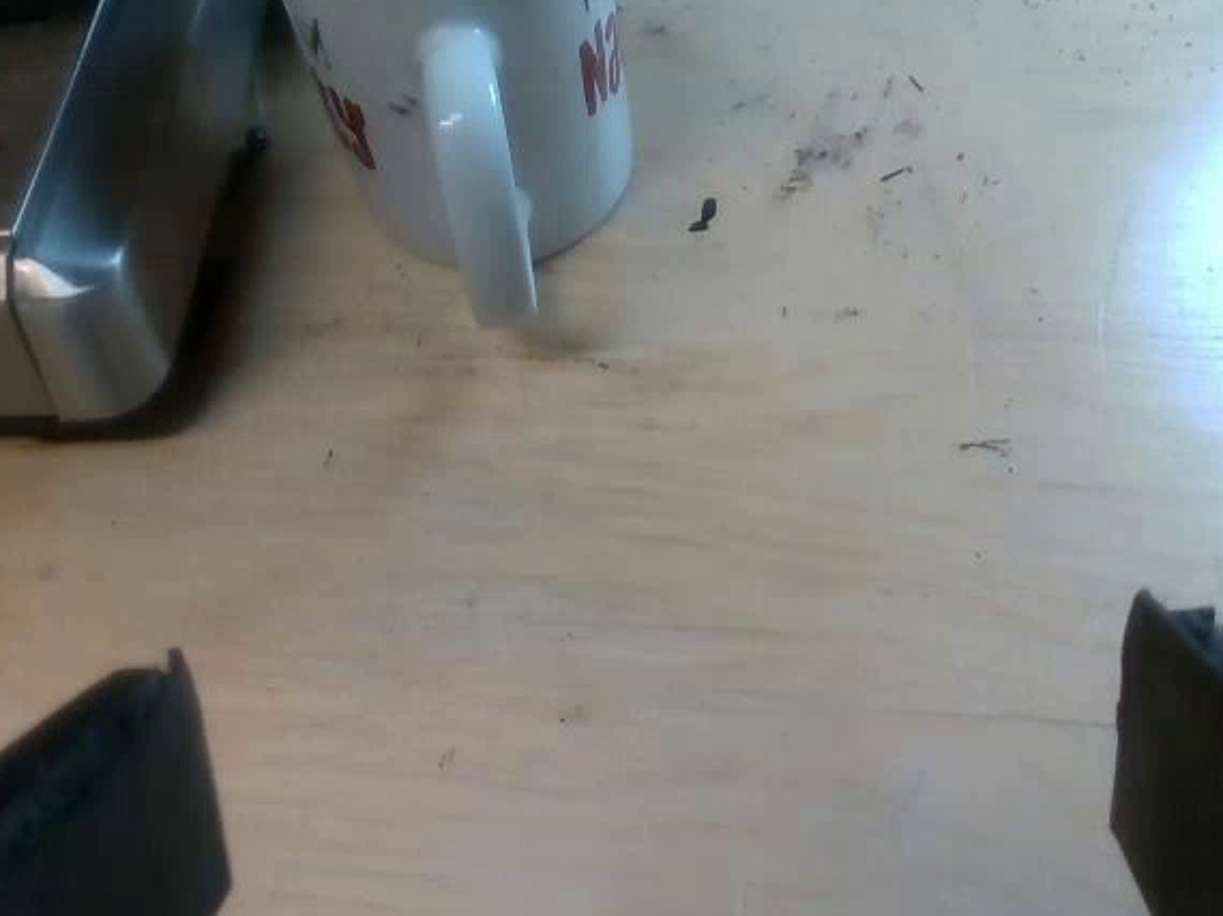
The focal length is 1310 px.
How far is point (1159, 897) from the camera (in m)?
0.099
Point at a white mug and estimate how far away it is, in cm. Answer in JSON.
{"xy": [462, 48], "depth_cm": 29.4}
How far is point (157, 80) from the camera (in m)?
0.343
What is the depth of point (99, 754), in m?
0.089
